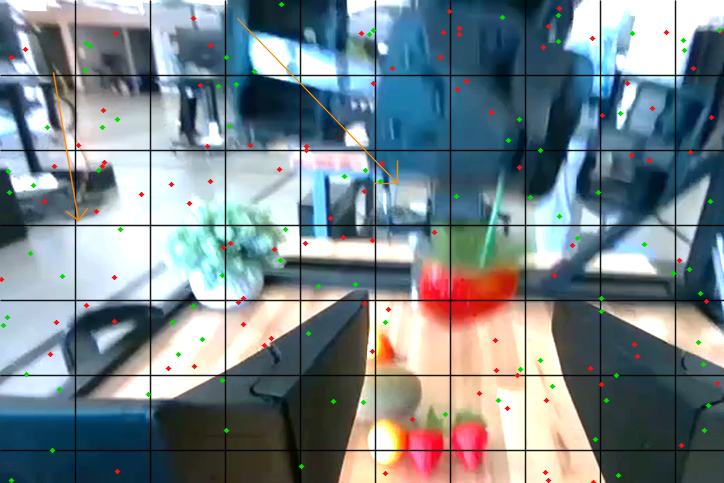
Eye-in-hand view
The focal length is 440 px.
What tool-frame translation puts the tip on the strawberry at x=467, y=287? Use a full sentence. The displacement from the fingertips to the strawberry at x=467, y=287 in the end-effector frame is 0.0 inches to the right, 0.4 inches up and 0.0 inches forward.
